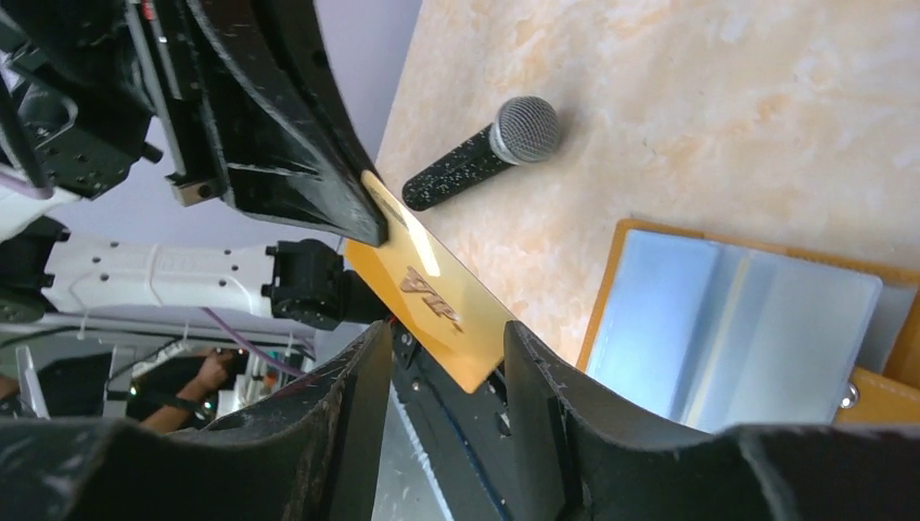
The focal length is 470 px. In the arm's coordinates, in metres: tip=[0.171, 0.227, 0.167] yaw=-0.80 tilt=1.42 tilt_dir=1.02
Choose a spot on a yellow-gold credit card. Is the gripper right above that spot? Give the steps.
Yellow-gold credit card: at (430, 290)
Spot straight below the gripper: (709, 372)
Gap right in the picture ≈ -0.026 m
Gap up in the picture ≈ 0.022 m
Picture right, in the arm's axes = (cos(yaw), sin(yaw)) = (cos(-0.80), sin(-0.80)) = (0.697, -0.717)
Picture up, in the arm's axes = (-sin(yaw), cos(yaw)) = (0.717, 0.697)
Move = gap right · picture right + gap up · picture up = -0.026 · (0.697, -0.717) + 0.022 · (0.717, 0.697) = (-0.002, 0.034) m
Target = tip + move = (0.171, 0.227) + (-0.002, 0.034) = (0.169, 0.261) m
Distance to move = √((-0.002)² + 0.034²) = 0.034 m
Lined up (within 0.02 m)? 0.034 ≥ 0.02, so no
